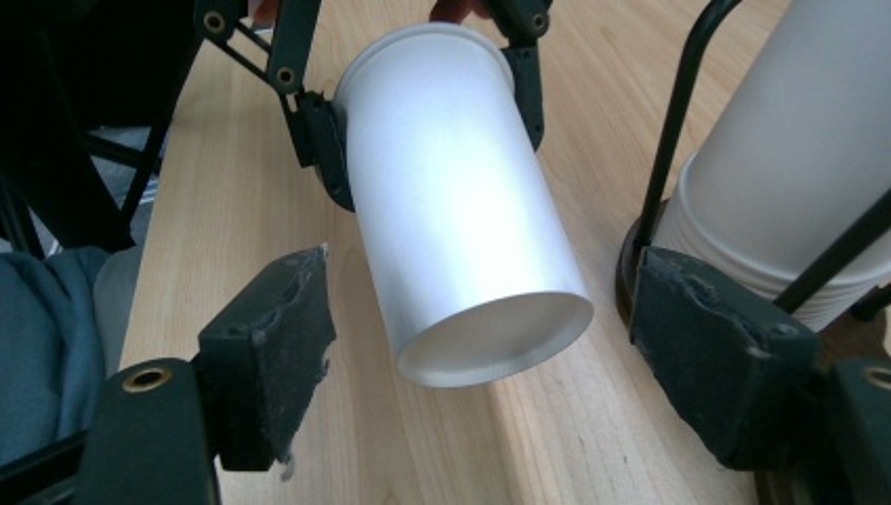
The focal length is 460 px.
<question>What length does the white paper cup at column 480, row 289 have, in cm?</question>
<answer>10.8</answer>
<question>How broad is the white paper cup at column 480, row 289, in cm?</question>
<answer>5.2</answer>
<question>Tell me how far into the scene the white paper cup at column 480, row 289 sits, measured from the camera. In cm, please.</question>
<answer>10.1</answer>
